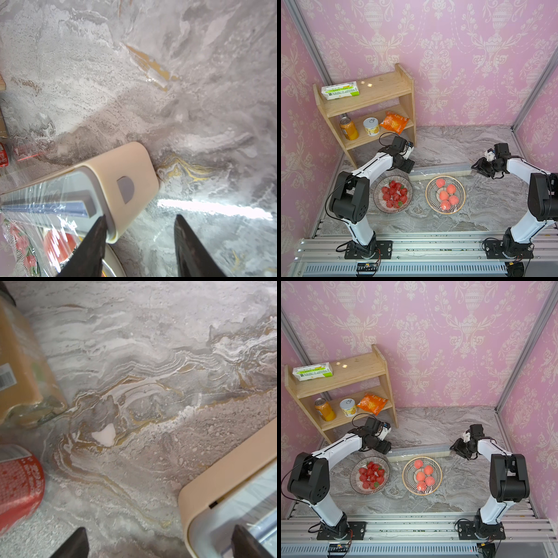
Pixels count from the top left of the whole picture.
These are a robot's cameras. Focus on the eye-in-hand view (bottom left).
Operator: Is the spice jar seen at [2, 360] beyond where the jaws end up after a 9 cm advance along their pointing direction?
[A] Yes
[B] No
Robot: [B] No
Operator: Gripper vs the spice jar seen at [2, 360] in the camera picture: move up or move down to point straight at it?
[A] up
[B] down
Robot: [A] up
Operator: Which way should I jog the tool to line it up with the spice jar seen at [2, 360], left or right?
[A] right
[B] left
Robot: [B] left
